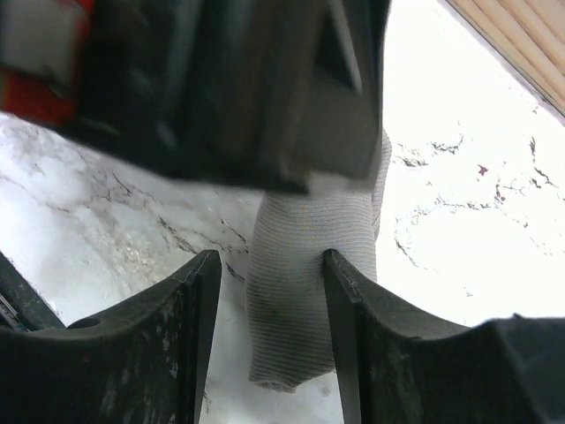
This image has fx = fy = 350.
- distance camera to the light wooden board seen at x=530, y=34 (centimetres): 17
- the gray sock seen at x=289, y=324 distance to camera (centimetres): 14
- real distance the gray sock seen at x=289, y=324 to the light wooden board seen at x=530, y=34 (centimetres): 19
